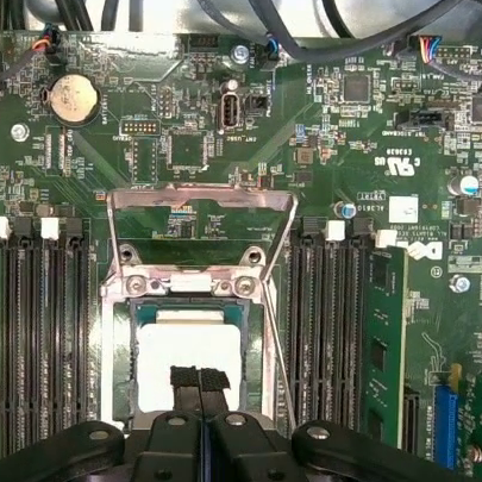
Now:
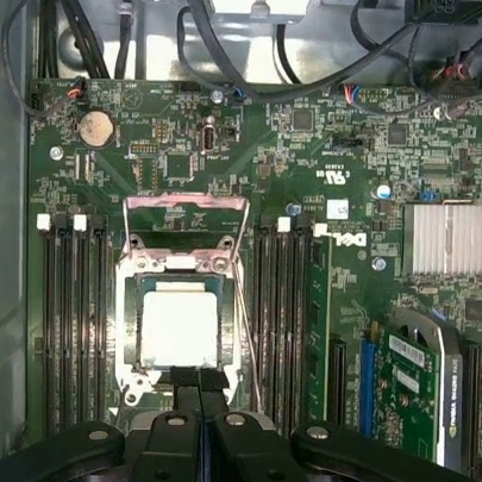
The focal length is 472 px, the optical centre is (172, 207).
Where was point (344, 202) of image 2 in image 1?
[412, 200]
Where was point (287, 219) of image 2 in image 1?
[340, 224]
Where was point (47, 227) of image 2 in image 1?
[3, 235]
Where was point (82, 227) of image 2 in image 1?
[53, 235]
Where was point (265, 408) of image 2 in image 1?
hidden
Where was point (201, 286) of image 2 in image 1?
[219, 315]
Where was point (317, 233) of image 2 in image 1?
[381, 244]
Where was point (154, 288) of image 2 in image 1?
[154, 318]
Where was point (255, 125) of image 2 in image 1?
[292, 95]
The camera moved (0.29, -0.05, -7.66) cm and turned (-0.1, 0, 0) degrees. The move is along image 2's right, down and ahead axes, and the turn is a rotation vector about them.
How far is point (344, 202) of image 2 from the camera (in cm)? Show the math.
In image 1: (412, 200)
Lens distortion: small
Without the rotation = (412, 200) rotated by (0.1, 0, 0) degrees = (412, 199)
Shift in x = 412 − 344 = 68 px
Pixels from centre = 412 − 172 = 240 px
Depth = (focal length × move right − pixels from centre × move ahead) / shift = (472 × 0.29 − 240 × (-7.66)) / 68 = (136.88 − (-1838.4)) / 68 = 1975.28 / 68 = 29.0 cm
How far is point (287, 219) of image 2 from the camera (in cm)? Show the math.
In image 1: (340, 224)
Lens distortion: small
Without the rotation = (340, 224) rotated by (0.1, 0, 0) degrees = (340, 223)
Shift in x = 340 − 287 = 53 px
Pixels from centre = 340 − 172 = 168 px
Depth = (focal length × move right − pixels from centre × move ahead) / shift = (472 × 0.29 − 168 × (-7.66)) / 53 = (136.88 − (-1286.88)) / 53 = 1423.76 / 53 = 26.9 cm
